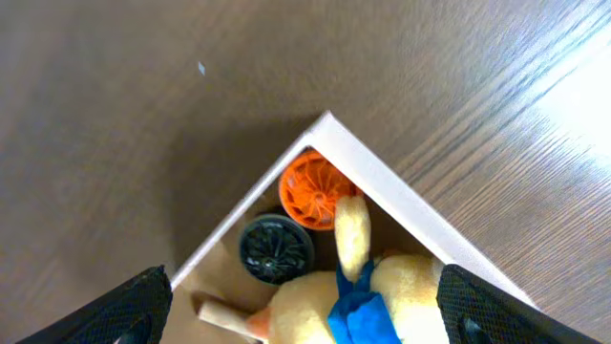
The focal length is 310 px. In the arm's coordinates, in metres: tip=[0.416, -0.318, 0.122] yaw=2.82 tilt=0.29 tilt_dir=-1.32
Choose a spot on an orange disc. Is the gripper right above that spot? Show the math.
Orange disc: pixel (315, 184)
Where the gripper would land: (330, 195)
Error right in the image: about -0.009 m
Error up in the image: about 0.005 m
Image right, in the arm's axes = (cos(yaw), sin(yaw)) = (cos(2.82), sin(2.82)) = (-0.949, 0.316)
Image up, in the arm's axes = (-sin(yaw), cos(yaw)) = (-0.316, -0.949)
Move = error right * image right + error up * image up = -0.009 * (-0.949, 0.316) + 0.005 * (-0.316, -0.949) = (0.007, -0.008) m
Target = tip + move = (0.416, -0.318) + (0.007, -0.008) = (0.423, -0.326) m
Distance to move = sqrt(0.007^2 + (-0.008)^2) = 0.011 m
Lined up (within 0.02 m)? 0.011 < 0.02, so yes
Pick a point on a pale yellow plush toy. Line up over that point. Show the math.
Pale yellow plush toy: pixel (289, 323)
Where the gripper would land: (330, 195)
Error right in the image: about -0.018 m
Error up in the image: about -0.067 m
Image right, in the arm's axes = (cos(yaw), sin(yaw)) = (cos(2.82), sin(2.82)) = (-0.949, 0.316)
Image up, in the arm's axes = (-sin(yaw), cos(yaw)) = (-0.316, -0.949)
Move = error right * image right + error up * image up = -0.018 * (-0.949, 0.316) + (-0.067) * (-0.316, -0.949) = (0.038, 0.058) m
Target = tip + move = (0.416, -0.318) + (0.038, 0.058) = (0.454, -0.260) m
Distance to move = sqrt(0.038^2 + 0.058^2) = 0.069 m
Lined up to begin with (within 0.02 m)? 0.069 >= 0.02, so no
